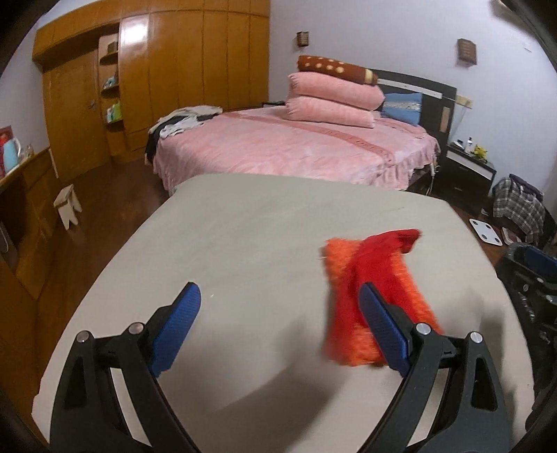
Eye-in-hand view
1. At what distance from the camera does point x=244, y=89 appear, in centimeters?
282.6 cm
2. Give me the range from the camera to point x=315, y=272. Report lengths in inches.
9.1 in
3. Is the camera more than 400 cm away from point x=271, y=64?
no
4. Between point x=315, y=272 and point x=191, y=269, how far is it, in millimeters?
141 mm
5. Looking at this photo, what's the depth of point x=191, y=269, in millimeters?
229 mm
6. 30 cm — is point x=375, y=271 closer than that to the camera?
yes
